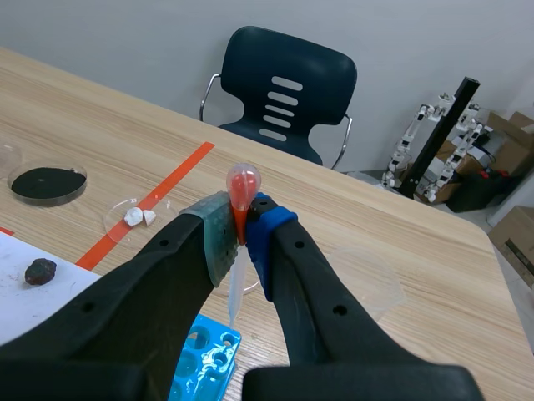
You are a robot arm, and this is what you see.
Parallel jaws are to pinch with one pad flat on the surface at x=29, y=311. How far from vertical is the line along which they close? Around 1°
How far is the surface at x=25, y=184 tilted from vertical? Around 87°
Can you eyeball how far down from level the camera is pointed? Around 40°
